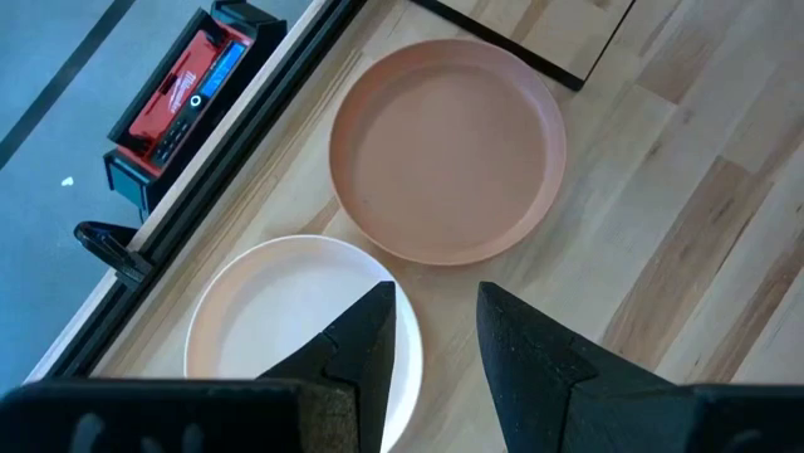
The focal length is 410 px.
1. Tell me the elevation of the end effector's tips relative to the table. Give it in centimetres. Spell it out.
Twenty-one centimetres.
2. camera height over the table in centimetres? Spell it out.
Thirty-three centimetres.
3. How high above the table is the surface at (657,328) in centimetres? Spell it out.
Zero centimetres.
